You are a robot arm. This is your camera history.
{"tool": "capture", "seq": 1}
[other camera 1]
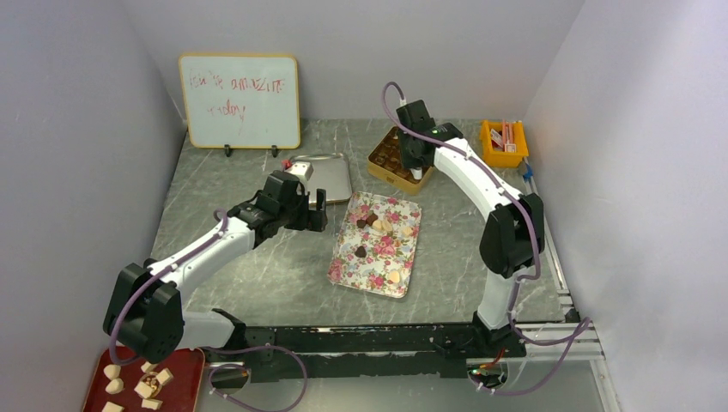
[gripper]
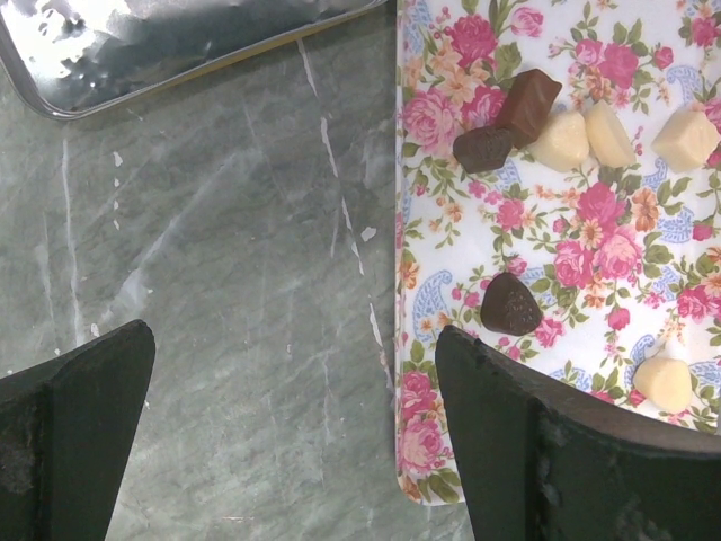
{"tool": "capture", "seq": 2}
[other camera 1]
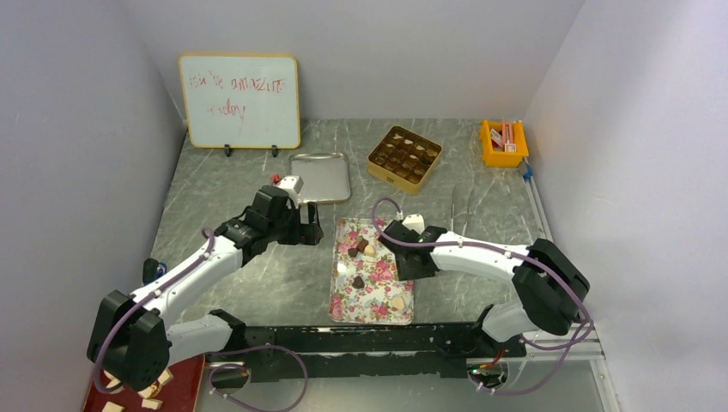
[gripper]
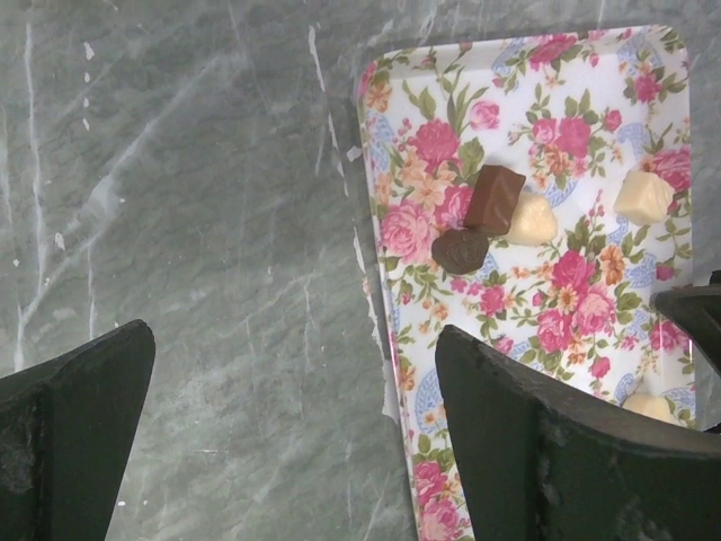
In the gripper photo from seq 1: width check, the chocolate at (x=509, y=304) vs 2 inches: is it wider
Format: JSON {"answer": false}
